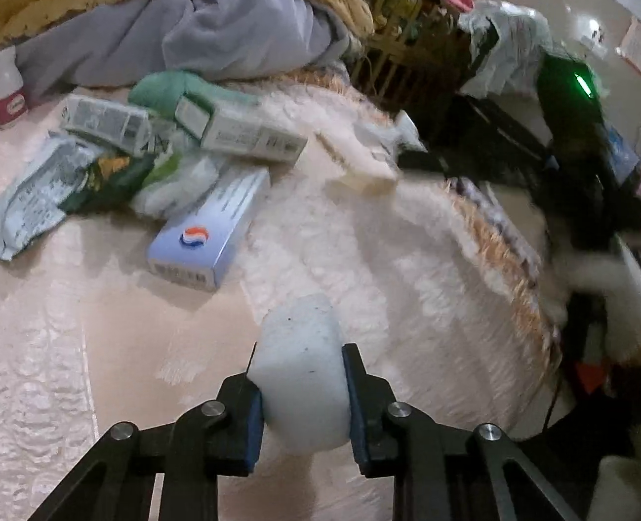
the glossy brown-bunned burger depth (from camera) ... not in the image
white foam block pixel ... (301, 378)
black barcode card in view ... false
blue toothpaste box in view ... true
